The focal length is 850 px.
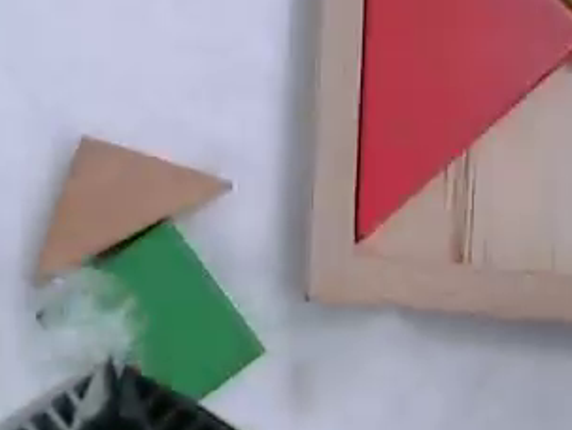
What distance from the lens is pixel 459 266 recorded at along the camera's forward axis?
17.8cm

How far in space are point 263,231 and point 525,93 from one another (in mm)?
61

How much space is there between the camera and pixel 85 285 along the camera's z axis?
0.17 meters

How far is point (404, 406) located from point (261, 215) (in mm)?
50

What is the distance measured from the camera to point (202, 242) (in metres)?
0.18

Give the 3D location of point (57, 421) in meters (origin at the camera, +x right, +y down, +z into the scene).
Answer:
(-0.029, 0.027, 0.107)

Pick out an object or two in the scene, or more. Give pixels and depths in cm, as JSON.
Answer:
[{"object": "green square", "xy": [176, 310], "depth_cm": 17.2}, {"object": "tan triangle", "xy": [119, 195], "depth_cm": 17.6}]

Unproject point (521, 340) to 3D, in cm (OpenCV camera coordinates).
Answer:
(4.9, 2.6, 18.5)

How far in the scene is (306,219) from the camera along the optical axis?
0.609 feet

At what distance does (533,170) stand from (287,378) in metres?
0.07

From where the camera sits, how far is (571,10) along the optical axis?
191 millimetres

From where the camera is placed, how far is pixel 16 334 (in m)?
0.18

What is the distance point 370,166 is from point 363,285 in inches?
0.98

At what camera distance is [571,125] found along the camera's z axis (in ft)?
0.63

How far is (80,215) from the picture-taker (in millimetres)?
174
